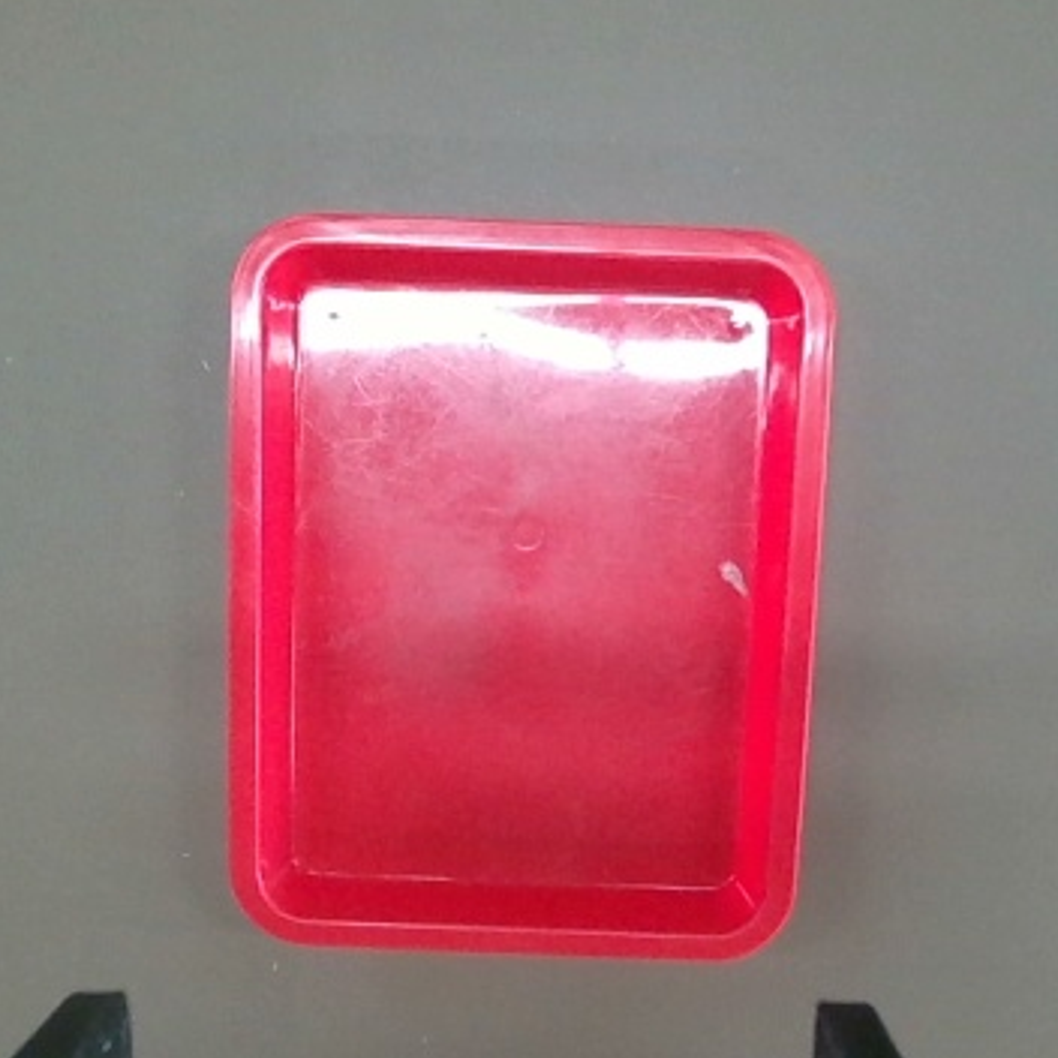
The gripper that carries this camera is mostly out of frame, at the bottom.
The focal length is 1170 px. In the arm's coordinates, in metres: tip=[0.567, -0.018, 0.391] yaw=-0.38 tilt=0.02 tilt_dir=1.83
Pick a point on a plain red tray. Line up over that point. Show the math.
Plain red tray: at (521, 632)
Spot straight below the gripper: (540, 646)
Offset right in the picture ≈ -0.009 m
Offset up in the picture ≈ 0.007 m
Picture right, in the arm's axes = (cos(yaw), sin(yaw)) = (cos(-0.38), sin(-0.38)) = (0.929, -0.371)
Picture up, in the arm's axes = (-sin(yaw), cos(yaw)) = (0.371, 0.929)
Move = offset right * picture right + offset up * picture up = -0.009 * (0.929, -0.371) + 0.007 * (0.371, 0.929) = (-0.006, 0.010) m
Goal = tip + move = (0.567, -0.018) + (-0.006, 0.010) = (0.561, -0.008) m
Length of the move = sqrt((-0.006)^2 + 0.010^2) = 0.012 m
Lined up before the move (within 0.02 m)? 0.012 < 0.02, so yes
